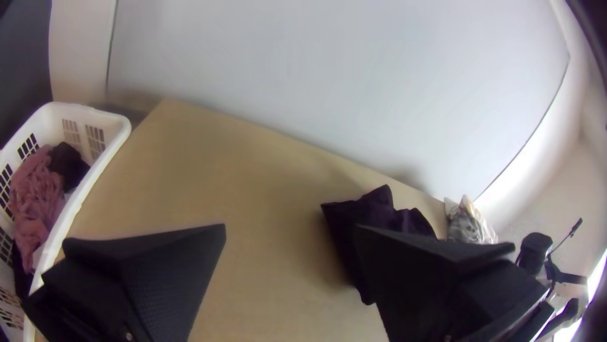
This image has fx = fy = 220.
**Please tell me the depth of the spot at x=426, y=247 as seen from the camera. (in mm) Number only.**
56

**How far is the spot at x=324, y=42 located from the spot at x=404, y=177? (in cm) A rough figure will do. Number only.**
64

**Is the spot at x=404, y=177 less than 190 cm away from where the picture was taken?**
Yes.

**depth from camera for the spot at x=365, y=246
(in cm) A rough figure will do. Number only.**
9

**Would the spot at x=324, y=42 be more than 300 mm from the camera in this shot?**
Yes.

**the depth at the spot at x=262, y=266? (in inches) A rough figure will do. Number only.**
12

